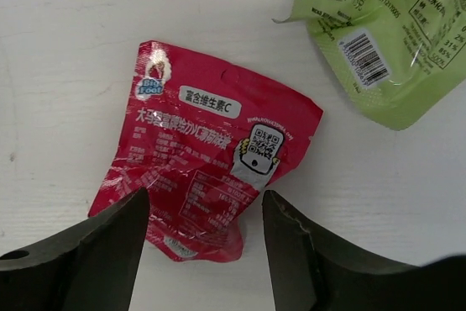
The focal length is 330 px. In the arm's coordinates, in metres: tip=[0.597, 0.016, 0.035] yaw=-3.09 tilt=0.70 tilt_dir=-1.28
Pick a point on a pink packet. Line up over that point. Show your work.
Pink packet: at (202, 152)
Where the gripper would land: (205, 197)
Error right in the image: about -0.001 m
Error up in the image: about 0.021 m
Image right, in the arm's axes = (cos(yaw), sin(yaw)) = (cos(-3.09), sin(-3.09)) = (-0.999, -0.052)
Image up, in the arm's axes = (-sin(yaw), cos(yaw)) = (0.052, -0.999)
Move = error right * image right + error up * image up = -0.001 * (-0.999, -0.052) + 0.021 * (0.052, -0.999) = (0.002, -0.021) m
Target = tip + move = (0.597, 0.016) + (0.002, -0.021) = (0.599, -0.005) m
Distance to move = sqrt(0.002^2 + (-0.021)^2) = 0.021 m
Lined up before the move (within 0.02 m)? 0.021 >= 0.02, so no
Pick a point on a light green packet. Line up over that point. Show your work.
Light green packet: at (387, 30)
Where the gripper would land: (205, 197)
Error right in the image: about 0.070 m
Error up in the image: about 0.070 m
Image right, in the arm's axes = (cos(yaw), sin(yaw)) = (cos(-3.09), sin(-3.09)) = (-0.999, -0.052)
Image up, in the arm's axes = (-sin(yaw), cos(yaw)) = (0.052, -0.999)
Move = error right * image right + error up * image up = 0.070 * (-0.999, -0.052) + 0.070 * (0.052, -0.999) = (-0.066, -0.074) m
Target = tip + move = (0.597, 0.016) + (-0.066, -0.074) = (0.531, -0.058) m
Distance to move = sqrt((-0.066)^2 + (-0.074)^2) = 0.099 m
Lined up before the move (within 0.02 m)? 0.099 >= 0.02, so no
